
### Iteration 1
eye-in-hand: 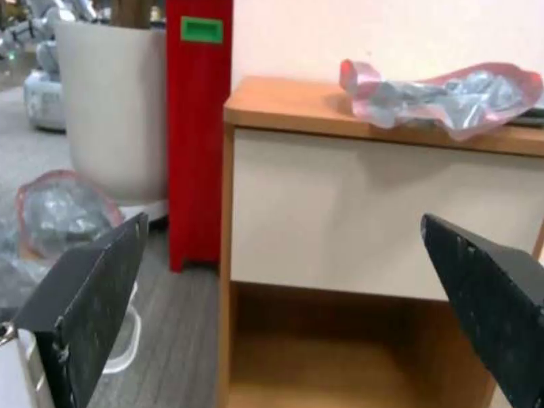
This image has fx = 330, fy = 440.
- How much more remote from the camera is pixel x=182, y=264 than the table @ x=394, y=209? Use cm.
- roughly 55 centimeters
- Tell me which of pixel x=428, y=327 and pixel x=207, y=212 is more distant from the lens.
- pixel x=207, y=212
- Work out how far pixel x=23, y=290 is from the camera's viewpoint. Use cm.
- roughly 55 centimeters
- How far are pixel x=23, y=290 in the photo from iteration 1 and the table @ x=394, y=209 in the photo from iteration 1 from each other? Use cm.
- roughly 61 centimeters
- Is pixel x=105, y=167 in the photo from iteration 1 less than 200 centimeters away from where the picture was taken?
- yep

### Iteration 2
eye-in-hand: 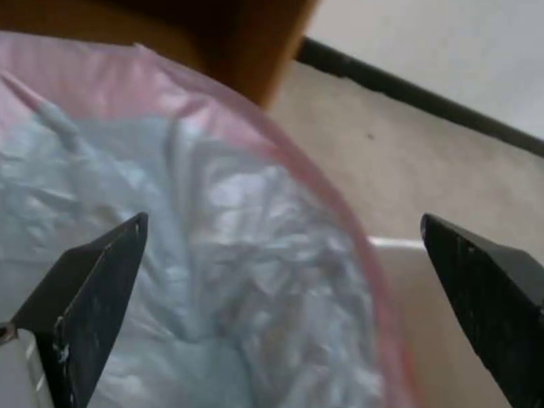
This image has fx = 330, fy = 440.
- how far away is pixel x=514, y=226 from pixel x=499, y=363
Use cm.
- roughly 120 centimeters
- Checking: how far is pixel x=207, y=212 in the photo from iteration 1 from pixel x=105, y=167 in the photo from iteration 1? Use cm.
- roughly 32 centimeters
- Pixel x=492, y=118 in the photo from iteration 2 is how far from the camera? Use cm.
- roughly 119 centimeters
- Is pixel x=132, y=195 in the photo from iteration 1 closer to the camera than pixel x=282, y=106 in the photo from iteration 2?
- nope
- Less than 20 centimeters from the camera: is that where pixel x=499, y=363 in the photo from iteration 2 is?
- yep
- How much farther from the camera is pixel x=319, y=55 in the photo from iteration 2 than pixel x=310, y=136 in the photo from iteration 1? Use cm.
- 50 centimeters
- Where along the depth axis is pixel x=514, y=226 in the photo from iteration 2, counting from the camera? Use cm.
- roughly 106 centimeters
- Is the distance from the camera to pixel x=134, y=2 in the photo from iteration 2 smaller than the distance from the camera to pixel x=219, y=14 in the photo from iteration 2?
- yep
